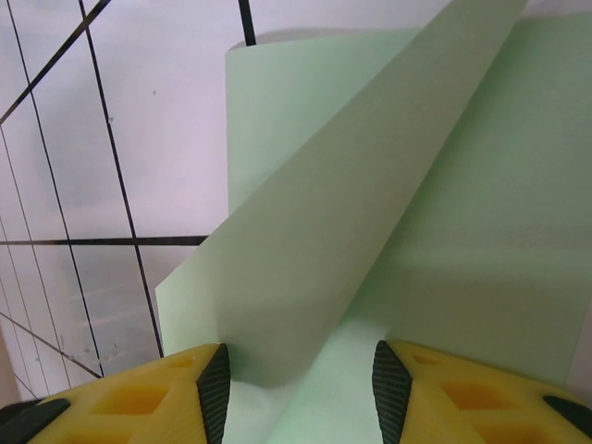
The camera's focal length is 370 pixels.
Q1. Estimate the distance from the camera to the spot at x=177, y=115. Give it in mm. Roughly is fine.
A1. approx. 130 millimetres

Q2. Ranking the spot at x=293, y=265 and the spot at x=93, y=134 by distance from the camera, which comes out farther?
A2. the spot at x=93, y=134

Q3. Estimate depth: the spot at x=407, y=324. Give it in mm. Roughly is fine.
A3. approx. 87 millimetres

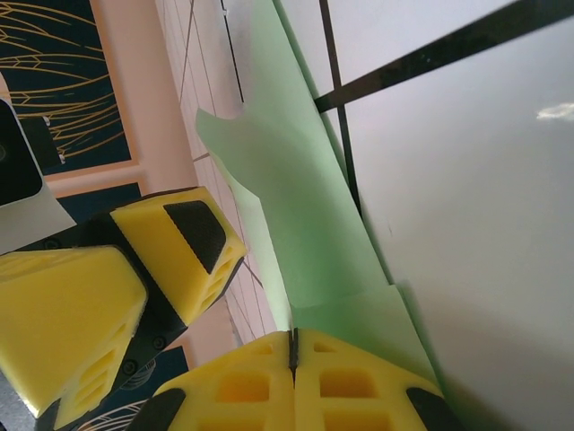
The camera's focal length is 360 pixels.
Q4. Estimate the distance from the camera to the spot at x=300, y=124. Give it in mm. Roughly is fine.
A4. approx. 97 millimetres

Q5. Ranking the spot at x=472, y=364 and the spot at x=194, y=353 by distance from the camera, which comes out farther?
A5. the spot at x=194, y=353

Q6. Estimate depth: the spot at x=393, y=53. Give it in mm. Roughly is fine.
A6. approx. 60 millimetres

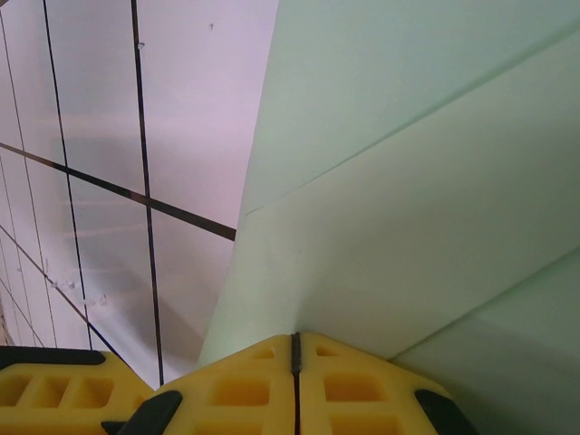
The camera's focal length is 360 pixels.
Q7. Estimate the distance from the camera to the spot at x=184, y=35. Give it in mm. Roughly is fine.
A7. approx. 105 millimetres

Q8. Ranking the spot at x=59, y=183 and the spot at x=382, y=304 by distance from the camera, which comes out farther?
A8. the spot at x=59, y=183

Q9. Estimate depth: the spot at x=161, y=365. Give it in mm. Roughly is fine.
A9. approx. 163 millimetres

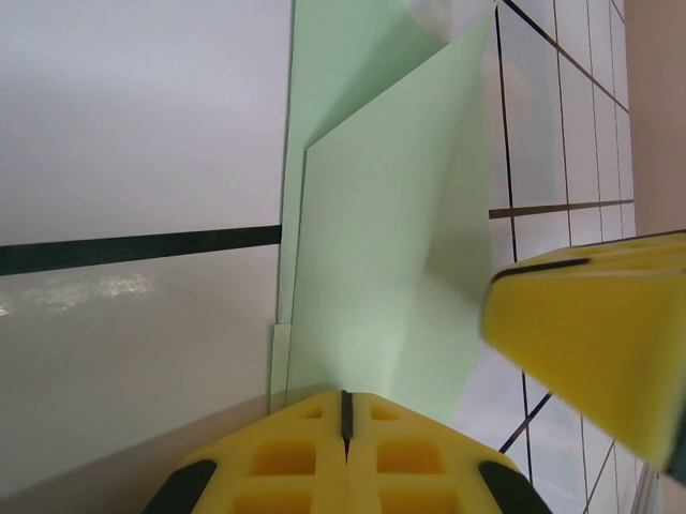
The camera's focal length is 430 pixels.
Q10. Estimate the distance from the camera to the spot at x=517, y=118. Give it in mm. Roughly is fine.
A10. approx. 204 millimetres

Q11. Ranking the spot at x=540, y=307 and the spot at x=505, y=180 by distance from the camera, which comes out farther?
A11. the spot at x=505, y=180

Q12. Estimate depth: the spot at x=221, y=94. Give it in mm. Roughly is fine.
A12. approx. 82 millimetres

